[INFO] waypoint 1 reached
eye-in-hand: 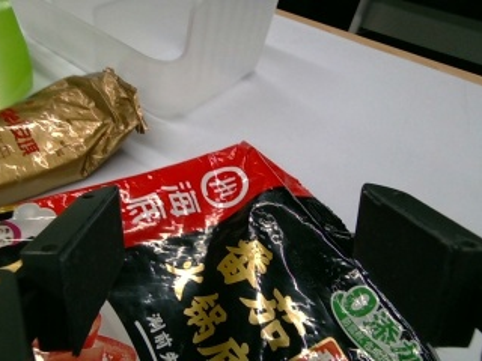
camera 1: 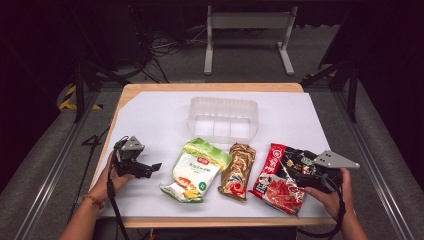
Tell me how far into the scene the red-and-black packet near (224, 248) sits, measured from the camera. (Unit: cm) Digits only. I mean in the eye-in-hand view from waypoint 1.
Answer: 15.1
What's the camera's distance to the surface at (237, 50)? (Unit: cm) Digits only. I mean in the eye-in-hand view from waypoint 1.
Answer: 26.4
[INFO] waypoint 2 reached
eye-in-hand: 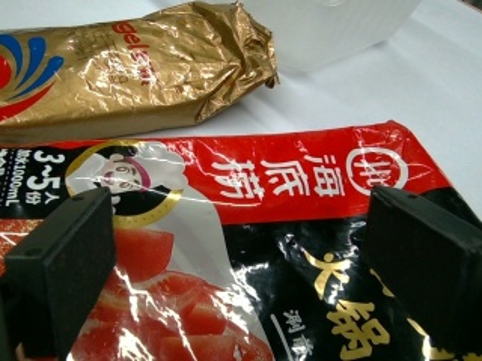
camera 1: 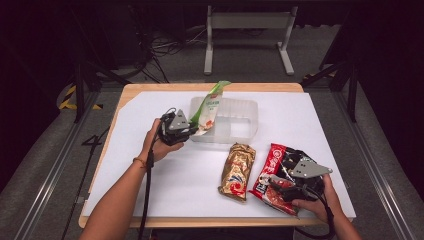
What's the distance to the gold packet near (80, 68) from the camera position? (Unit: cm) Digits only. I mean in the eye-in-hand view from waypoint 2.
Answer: 14.7
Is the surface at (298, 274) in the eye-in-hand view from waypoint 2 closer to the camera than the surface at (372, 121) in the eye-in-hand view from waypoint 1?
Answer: Yes.
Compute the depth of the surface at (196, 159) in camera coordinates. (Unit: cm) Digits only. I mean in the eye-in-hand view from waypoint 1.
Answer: 18.7
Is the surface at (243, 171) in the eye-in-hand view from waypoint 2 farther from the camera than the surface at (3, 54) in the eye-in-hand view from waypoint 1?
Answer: No.
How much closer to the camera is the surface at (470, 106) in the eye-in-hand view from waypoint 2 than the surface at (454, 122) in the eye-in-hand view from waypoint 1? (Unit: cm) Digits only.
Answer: 6.3
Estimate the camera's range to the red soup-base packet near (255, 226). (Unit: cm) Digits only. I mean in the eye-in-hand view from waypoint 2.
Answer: 11.9
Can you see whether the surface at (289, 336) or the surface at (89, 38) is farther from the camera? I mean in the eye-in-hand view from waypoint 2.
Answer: surface at (89, 38)
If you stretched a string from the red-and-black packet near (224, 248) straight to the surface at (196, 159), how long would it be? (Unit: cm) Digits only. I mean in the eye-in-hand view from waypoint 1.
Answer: 5.9
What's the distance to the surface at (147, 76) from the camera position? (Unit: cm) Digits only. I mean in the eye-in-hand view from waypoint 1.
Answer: 22.4
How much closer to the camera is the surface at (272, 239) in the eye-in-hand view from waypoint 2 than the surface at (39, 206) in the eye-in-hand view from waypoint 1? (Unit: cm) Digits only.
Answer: 2.3
